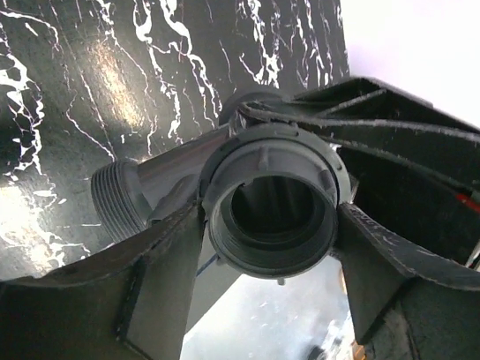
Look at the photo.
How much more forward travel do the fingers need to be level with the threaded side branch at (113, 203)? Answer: 0.017 m
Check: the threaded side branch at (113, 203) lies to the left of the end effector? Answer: yes
